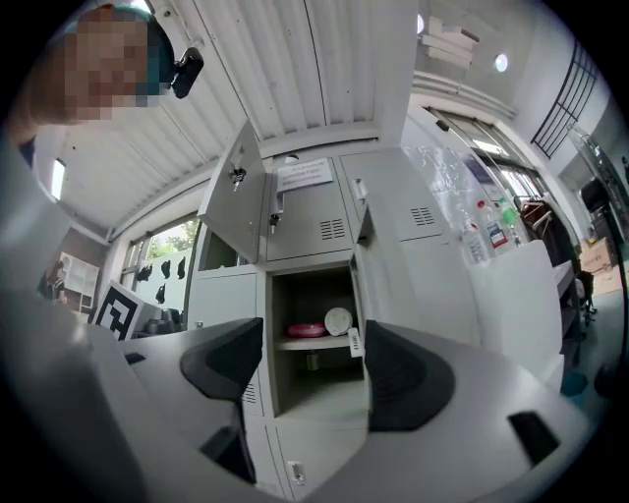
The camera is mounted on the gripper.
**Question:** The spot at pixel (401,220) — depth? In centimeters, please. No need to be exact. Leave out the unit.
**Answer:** 41

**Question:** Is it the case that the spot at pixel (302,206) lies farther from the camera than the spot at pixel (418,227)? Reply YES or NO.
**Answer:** YES

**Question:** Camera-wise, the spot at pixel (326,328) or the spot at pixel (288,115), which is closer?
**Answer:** spot at pixel (326,328)

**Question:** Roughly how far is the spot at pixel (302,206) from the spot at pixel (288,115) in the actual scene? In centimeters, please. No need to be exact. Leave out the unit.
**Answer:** 137

